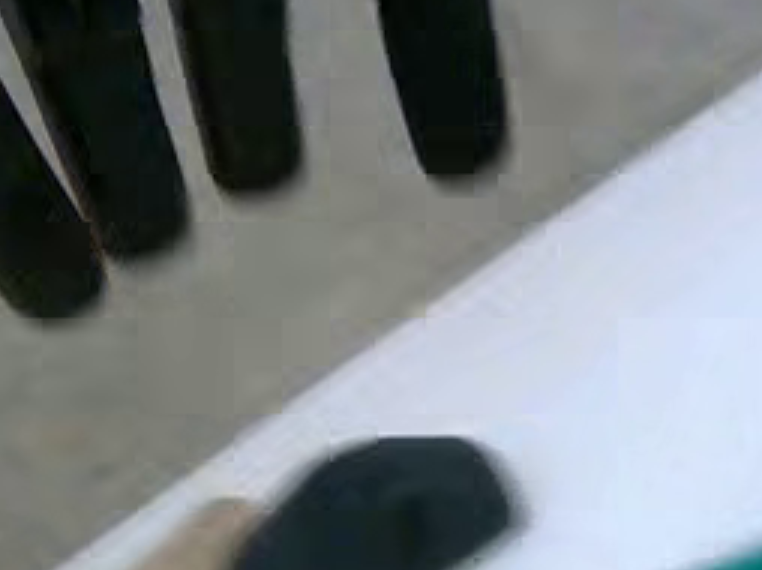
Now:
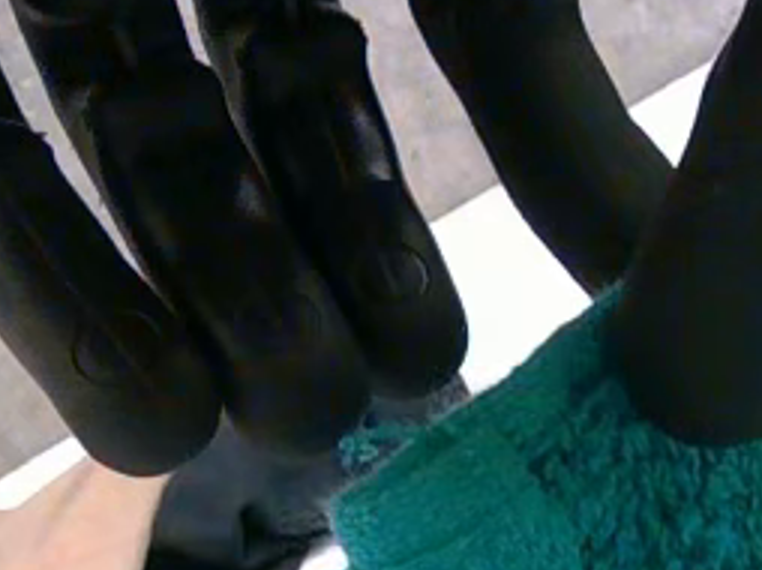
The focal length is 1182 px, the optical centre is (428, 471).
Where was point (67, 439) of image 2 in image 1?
[114, 527]
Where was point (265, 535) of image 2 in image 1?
out of view
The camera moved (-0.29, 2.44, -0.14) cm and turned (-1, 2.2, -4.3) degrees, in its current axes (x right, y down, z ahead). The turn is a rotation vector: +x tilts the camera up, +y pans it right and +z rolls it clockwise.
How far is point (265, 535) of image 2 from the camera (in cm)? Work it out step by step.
In image 1: out of view, so can't triangulate
Depth ≈ 39.6 cm
